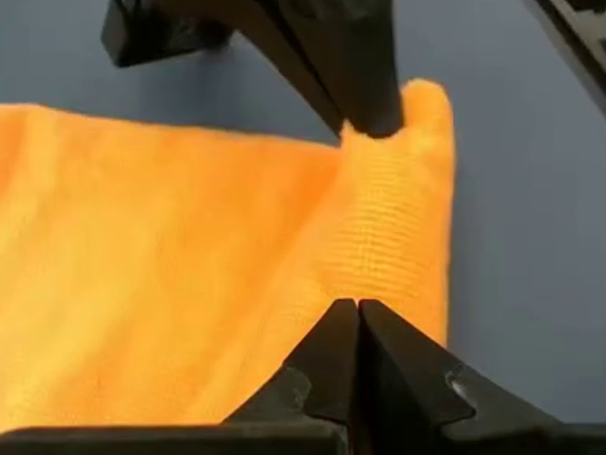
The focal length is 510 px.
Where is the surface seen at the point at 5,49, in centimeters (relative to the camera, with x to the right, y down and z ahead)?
(-14.7, -8.8, 25.1)

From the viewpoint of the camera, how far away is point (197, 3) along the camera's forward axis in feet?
0.593

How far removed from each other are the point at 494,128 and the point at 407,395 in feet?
0.494

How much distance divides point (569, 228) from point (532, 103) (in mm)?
62

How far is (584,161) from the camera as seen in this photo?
0.588 ft

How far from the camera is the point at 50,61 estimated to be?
0.787 ft

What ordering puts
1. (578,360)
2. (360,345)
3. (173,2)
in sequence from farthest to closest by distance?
(173,2) → (578,360) → (360,345)

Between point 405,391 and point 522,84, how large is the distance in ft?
0.579

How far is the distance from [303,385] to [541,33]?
0.719ft

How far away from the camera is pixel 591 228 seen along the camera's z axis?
16.2 cm

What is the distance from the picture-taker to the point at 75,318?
0.127 meters

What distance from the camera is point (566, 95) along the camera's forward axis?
200 mm

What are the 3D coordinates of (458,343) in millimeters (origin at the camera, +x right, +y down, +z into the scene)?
(44, 33, 141)

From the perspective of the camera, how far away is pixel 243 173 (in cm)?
15.1

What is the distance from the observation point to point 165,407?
0.365 ft

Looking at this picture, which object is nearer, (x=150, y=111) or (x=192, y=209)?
(x=192, y=209)

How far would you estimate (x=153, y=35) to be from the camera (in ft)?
0.675

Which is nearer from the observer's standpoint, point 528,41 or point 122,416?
point 122,416

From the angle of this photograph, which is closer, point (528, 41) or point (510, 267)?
point (510, 267)

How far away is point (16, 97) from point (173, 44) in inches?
3.07

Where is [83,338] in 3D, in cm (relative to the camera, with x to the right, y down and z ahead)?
(-5.4, 2.7, 12.3)

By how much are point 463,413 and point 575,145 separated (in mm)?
158

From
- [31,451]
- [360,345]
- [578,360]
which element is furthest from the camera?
[578,360]
